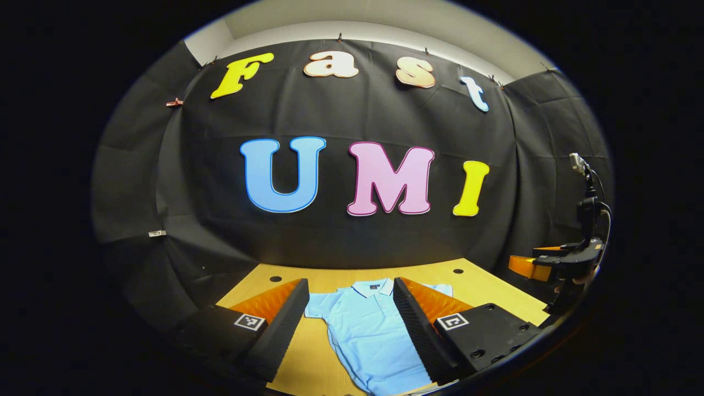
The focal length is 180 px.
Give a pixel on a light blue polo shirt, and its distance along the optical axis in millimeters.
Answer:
[365, 330], 363 millimeters

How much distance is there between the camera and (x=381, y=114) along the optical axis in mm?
588

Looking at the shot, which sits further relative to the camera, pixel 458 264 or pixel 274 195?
pixel 458 264

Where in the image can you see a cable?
(600, 184)

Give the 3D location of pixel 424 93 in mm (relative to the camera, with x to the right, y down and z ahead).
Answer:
(321, -539, 581)

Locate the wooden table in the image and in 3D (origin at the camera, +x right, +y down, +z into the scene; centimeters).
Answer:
(484, 285), at (55.6, 39.4, 49.4)

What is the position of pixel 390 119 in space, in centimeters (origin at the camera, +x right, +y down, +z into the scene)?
(15.1, -36.3, 59.4)

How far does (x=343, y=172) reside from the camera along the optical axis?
62.3 centimetres

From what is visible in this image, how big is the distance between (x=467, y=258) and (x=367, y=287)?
1.924 feet

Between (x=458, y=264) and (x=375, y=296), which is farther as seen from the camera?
(x=458, y=264)

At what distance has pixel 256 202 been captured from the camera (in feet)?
1.995

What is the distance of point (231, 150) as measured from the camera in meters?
0.548

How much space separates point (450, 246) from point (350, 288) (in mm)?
521

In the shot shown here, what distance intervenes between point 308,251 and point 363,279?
0.878 ft

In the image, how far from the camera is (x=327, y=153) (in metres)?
0.601

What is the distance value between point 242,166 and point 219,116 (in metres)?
0.313

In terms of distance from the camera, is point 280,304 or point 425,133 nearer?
point 280,304

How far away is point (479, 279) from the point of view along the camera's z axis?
0.549 m

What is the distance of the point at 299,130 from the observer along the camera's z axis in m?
0.571

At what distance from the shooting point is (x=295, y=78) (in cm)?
52.5
